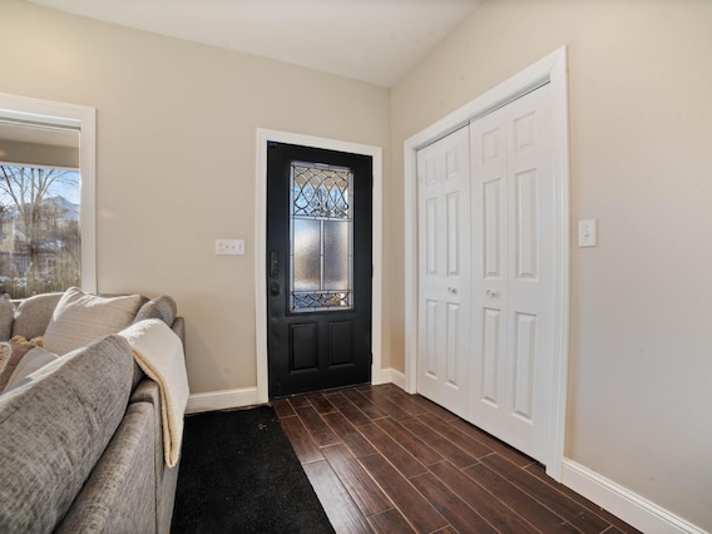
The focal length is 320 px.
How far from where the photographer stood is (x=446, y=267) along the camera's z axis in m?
2.42

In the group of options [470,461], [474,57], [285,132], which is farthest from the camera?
[285,132]

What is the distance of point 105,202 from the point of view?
2170 millimetres

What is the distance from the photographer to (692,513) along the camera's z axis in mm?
1186

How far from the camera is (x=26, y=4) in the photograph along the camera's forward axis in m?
2.01

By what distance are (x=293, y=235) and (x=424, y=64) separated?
67.8 inches

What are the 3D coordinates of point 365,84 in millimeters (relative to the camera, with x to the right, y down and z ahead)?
(85, -1646, 2924)

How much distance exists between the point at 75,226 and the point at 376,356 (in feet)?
8.19

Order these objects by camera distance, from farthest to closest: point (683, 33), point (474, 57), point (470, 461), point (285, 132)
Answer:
1. point (285, 132)
2. point (474, 57)
3. point (470, 461)
4. point (683, 33)

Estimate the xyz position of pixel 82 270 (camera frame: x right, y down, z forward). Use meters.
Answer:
(-1.79, 0.02, 2.12)

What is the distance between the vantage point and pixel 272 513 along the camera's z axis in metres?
1.41

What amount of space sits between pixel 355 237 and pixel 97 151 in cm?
192

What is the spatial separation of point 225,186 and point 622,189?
2398 millimetres

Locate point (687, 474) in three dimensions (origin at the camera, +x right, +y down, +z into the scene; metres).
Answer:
(1.23, 0.77, 1.20)

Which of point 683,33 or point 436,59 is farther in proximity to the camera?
point 436,59

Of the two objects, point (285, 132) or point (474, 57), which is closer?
point (474, 57)

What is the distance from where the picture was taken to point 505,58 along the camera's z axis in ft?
6.22

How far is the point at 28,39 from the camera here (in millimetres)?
2010

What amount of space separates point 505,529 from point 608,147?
66.1 inches

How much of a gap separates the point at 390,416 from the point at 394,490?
0.76 m

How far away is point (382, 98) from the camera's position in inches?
118

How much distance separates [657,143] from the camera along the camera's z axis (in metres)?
1.28

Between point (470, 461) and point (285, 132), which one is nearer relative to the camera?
point (470, 461)
